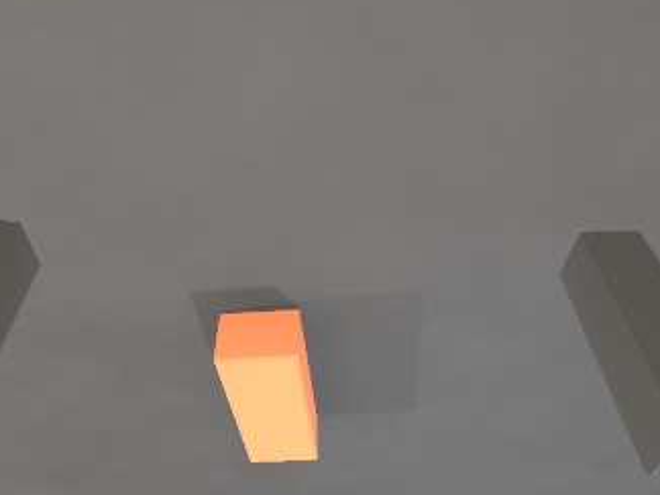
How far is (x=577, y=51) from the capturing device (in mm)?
179

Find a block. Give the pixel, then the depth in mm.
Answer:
(267, 383), 268 mm

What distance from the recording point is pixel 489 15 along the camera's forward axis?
16.9 centimetres

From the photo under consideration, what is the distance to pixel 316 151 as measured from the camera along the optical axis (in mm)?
204

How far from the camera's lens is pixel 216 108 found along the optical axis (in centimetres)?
18.9

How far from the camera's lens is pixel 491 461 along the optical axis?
0.40 metres

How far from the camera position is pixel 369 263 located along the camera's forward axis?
25.1 cm

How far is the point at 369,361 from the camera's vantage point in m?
0.31

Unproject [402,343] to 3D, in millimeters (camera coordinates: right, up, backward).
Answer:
(38, -50, -297)

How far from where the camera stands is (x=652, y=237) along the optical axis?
9.60 inches
